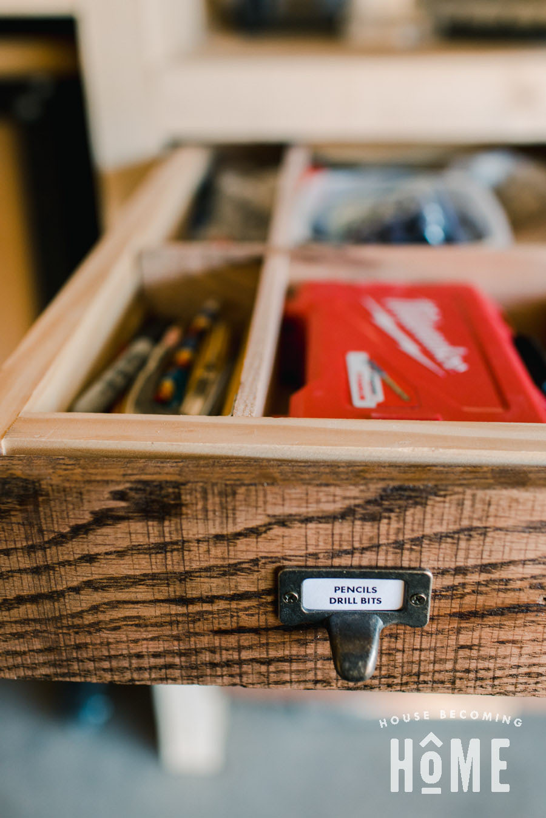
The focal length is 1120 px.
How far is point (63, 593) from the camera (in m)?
0.606
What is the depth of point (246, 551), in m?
0.590
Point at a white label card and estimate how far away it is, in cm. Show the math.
Pixel: (352, 594)
Edge pixels: (301, 594), (403, 595)
Size in the image = √((403 − 301)² + (595 − 594)²) = 102 px
Physical size ≈ 5.4 cm
Distance from the camera = focal length × physical size / size in the image = 1120 × 5.4 / 102 = 59.3 cm
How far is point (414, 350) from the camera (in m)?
0.727
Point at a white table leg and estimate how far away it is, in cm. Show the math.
Pixel: (191, 727)
Edge pixels: (182, 684), (199, 774)
Size in the image = √((199 − 182)² + (774 − 684)²) = 92 px
Physical size ≈ 10.3 cm
Distance from the camera = focal length × physical size / size in the image = 1120 × 10.3 / 92 = 125.4 cm
